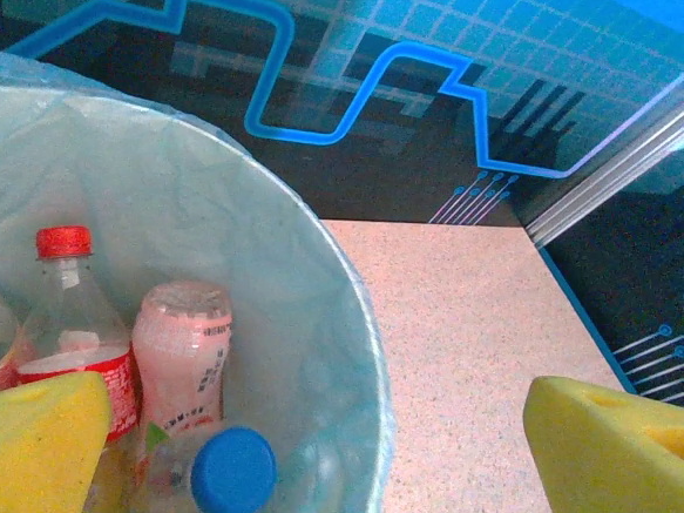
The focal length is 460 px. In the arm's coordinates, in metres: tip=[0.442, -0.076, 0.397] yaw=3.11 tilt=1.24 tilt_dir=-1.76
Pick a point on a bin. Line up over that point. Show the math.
Bin: pixel (332, 303)
Going straight down, the gripper lands at: (199, 495)
Offset right in the image: about 0.054 m
Offset up in the image: about 0.096 m
Image right, in the arm's axes = (cos(yaw), sin(yaw)) = (cos(3.11), sin(3.11)) = (-1.000, 0.032)
Image up, in the arm's axes = (-sin(yaw), cos(yaw)) = (-0.032, -1.000)
Move = offset right * image right + offset up * image up = 0.054 * (-1.000, 0.032) + 0.096 * (-0.032, -1.000) = (-0.057, -0.094) m
Goal = tip + move = (0.442, -0.076) + (-0.057, -0.094) = (0.385, -0.170) m
Length of the move = sqrt((-0.057)^2 + (-0.094)^2) = 0.110 m
Already lined up (within 0.02 m)? 0.110 >= 0.02, so no
